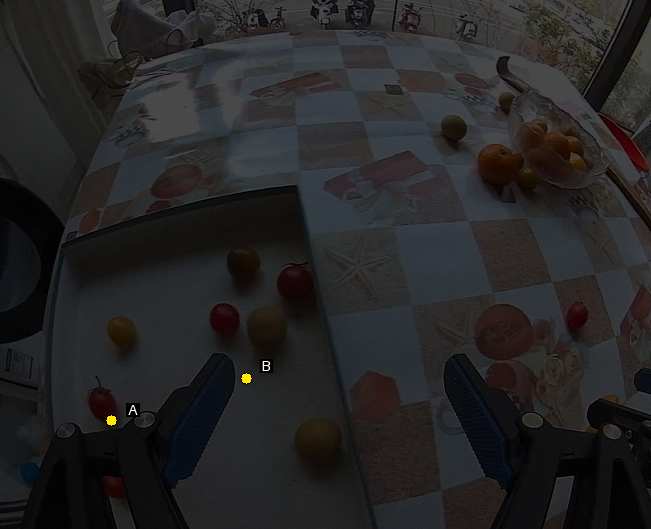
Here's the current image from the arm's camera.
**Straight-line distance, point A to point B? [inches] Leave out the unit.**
4.3

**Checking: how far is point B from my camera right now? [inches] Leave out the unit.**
6.9

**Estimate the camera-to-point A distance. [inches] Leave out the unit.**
6.1

